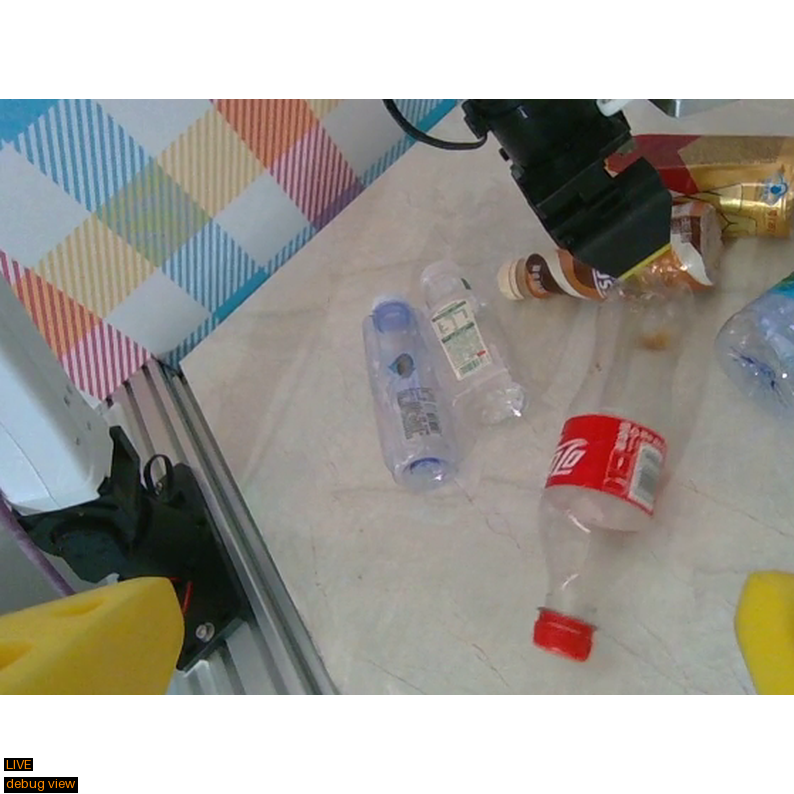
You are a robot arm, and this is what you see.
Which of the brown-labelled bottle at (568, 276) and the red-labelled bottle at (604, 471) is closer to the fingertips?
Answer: red-labelled bottle
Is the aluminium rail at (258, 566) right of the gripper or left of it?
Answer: left
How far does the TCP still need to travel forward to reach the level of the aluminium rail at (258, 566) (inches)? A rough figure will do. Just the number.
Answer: 11
